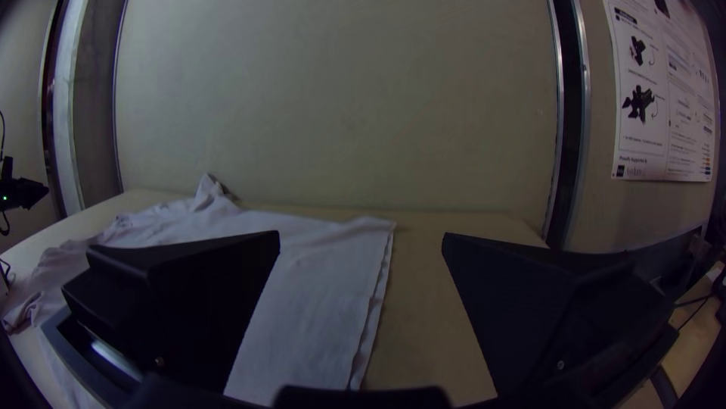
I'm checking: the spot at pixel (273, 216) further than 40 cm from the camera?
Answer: Yes.
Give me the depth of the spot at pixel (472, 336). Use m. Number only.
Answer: 0.208
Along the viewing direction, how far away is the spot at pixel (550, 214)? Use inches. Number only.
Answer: 20.3
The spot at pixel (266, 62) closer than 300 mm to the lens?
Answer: No.
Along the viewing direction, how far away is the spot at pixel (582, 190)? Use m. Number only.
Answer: 0.480
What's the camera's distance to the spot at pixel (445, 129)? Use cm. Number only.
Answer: 52.8
